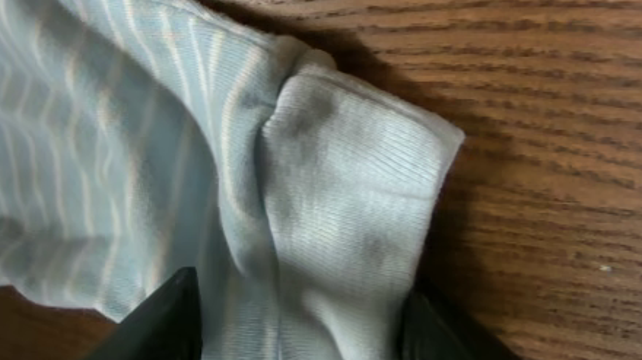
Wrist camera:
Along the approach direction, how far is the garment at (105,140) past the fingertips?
2.9 cm.
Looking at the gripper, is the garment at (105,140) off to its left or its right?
Left.
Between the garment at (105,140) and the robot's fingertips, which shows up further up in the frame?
The garment at (105,140).
